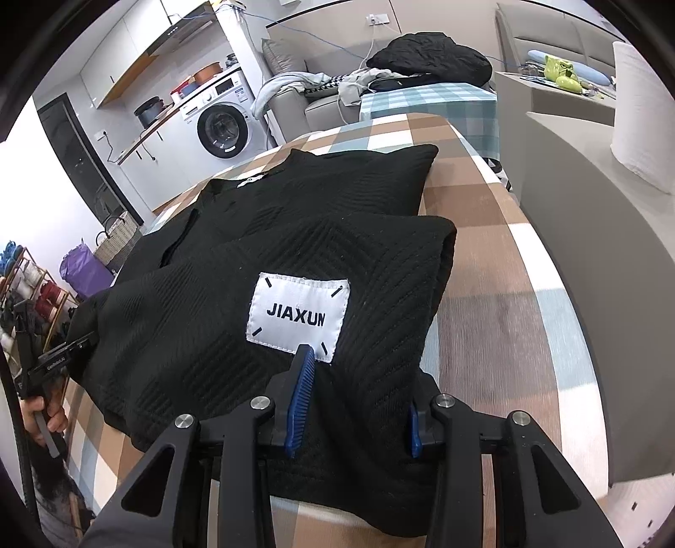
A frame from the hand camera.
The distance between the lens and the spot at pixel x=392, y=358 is 9.9 centimetres.
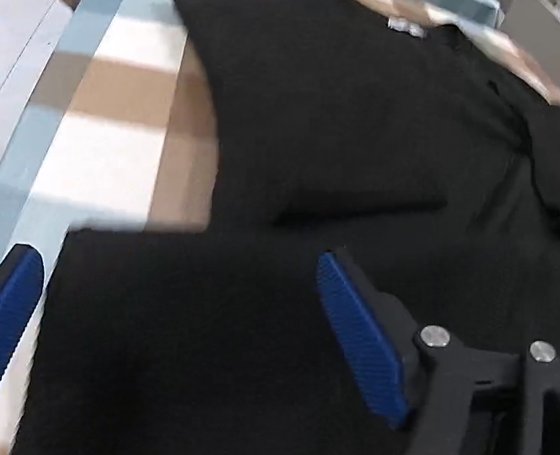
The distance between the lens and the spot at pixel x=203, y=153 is 25.8 centimetres.
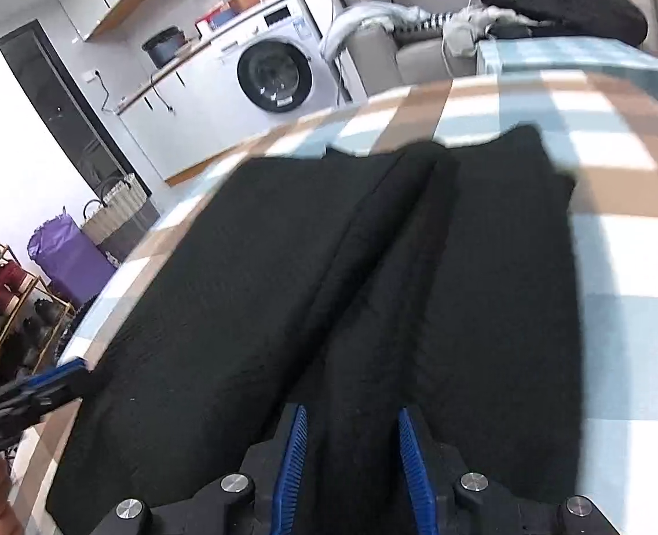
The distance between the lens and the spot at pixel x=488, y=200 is 18.7 centimetres.
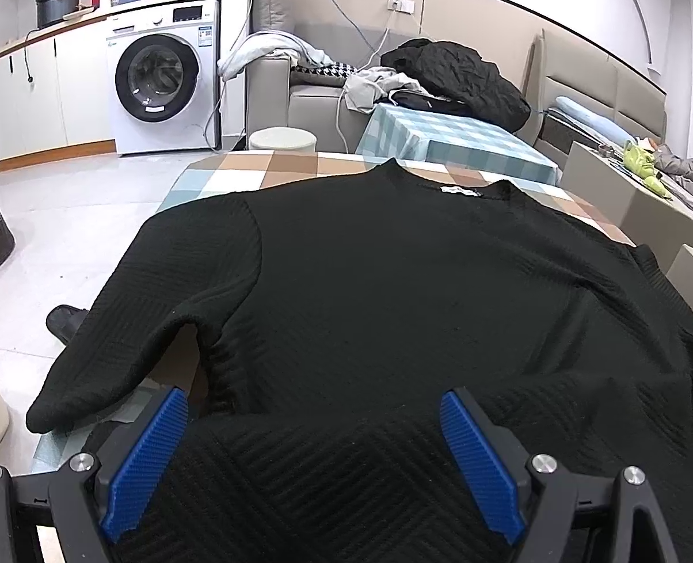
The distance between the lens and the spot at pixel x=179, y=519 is 12.5 centimetres.
